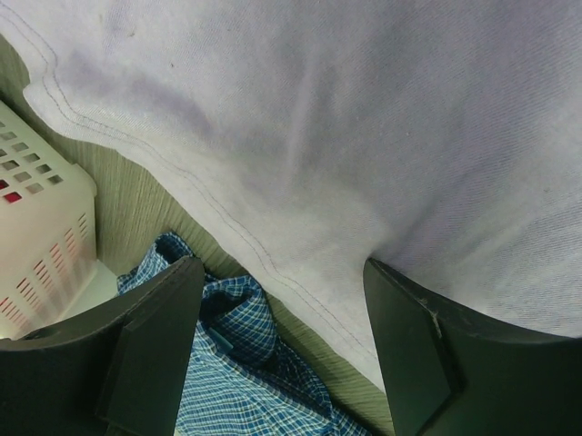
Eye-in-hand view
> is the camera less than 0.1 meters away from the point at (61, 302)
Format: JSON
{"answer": false}
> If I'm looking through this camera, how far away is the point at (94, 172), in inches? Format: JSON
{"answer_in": 10}
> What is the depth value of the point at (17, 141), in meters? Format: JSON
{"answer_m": 0.24}
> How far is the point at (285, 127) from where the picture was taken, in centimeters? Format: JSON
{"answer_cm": 13}
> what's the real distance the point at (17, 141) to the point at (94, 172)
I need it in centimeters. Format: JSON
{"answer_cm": 5}
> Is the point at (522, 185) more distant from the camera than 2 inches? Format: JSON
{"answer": true}
